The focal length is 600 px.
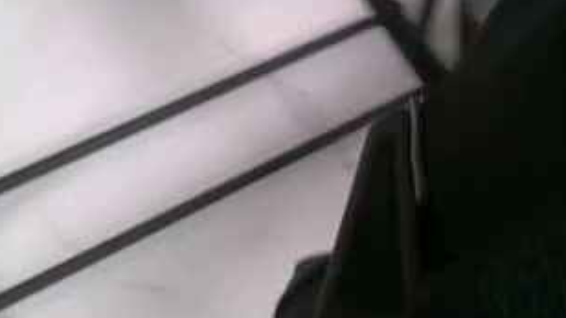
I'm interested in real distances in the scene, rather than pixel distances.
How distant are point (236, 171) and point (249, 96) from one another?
0.122 meters

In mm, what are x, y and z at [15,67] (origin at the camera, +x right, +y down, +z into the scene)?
(-383, -134, 928)

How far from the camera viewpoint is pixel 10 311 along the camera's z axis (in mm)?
780

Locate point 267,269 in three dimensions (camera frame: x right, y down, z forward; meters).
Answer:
(-0.017, 0.143, 0.793)

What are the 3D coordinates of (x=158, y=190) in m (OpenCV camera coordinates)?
(-0.163, 0.042, 0.843)

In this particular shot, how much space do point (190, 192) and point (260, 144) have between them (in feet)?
0.382

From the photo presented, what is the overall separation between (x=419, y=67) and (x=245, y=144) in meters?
0.291

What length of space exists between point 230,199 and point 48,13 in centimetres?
41.9

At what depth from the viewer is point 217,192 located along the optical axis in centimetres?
83.9

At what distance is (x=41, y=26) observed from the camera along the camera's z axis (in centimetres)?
95.7

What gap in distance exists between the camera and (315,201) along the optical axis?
83.1cm

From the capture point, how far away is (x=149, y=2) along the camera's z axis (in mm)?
975

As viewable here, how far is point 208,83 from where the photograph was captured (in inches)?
35.94

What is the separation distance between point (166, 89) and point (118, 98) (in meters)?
0.068

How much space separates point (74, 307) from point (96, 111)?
276 mm

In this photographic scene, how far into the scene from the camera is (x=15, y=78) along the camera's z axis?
919 millimetres

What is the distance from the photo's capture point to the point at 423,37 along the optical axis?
0.885 metres

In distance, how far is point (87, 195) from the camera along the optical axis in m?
0.842
